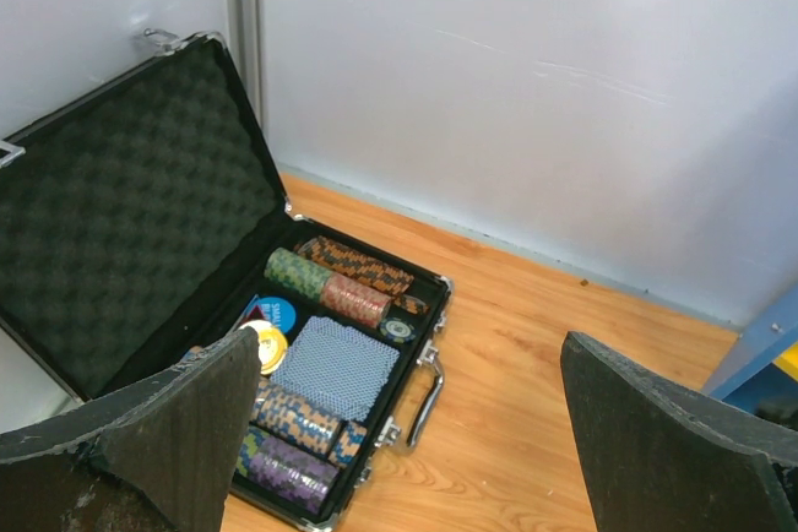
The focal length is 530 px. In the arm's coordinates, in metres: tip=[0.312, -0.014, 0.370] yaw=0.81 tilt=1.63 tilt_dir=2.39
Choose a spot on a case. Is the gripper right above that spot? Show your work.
Case: at (95, 239)
Spot straight below the gripper: below the image
Gap right in the image: about -0.222 m
Gap up in the image: about 0.220 m
Image right, in the arm's axes = (cos(yaw), sin(yaw)) = (cos(0.81), sin(0.81)) = (0.689, 0.724)
Image up, in the arm's axes = (-sin(yaw), cos(yaw)) = (-0.724, 0.689)
Move = gap right * image right + gap up * image up = -0.222 * (0.689, 0.724) + 0.220 * (-0.724, 0.689) = (-0.312, -0.009) m
Target = tip + move = (0.312, -0.014) + (-0.312, -0.009) = (0.000, -0.023) m
Length of the move = sqrt((-0.312)^2 + (-0.009)^2) = 0.312 m
Lined up (within 0.02 m)? 0.312 >= 0.02, so no
